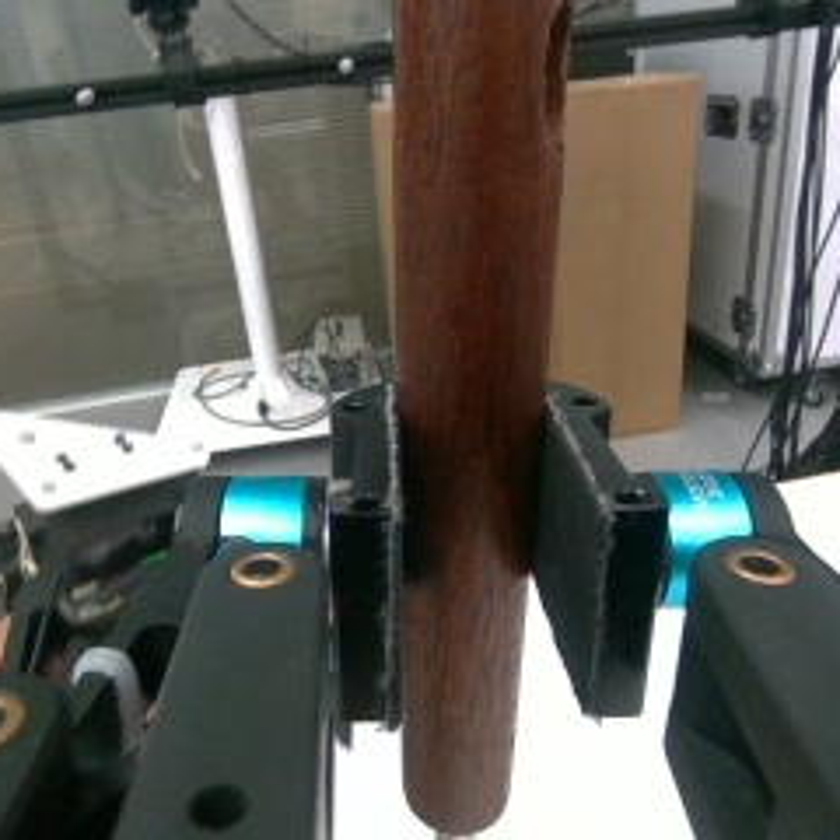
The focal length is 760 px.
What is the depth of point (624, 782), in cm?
40.1
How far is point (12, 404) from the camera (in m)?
2.601
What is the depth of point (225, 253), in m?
2.536
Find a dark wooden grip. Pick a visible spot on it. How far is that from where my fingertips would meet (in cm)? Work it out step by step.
Where the fingertips would meet: pixel (445, 463), depth ≈ 11.2 cm
Dark wooden grip: pixel (481, 50), depth ≈ 7.7 cm
Forward = object depth − fingertip depth = 7.7 − 11.2 = -3.5 cm
Right of the fingertips ≈ 0.1 cm
Down from the fingertips ≈ -4.4 cm
Distance = √(forward² + right² + down²) = √((-3.5)² + 0.1² + (-4.4)²) = 5.6 cm
